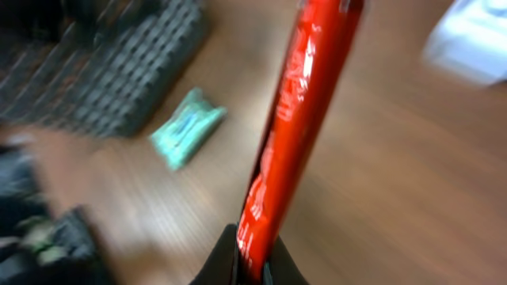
### The green packet — how wide is it in reality?
7.3 centimetres.

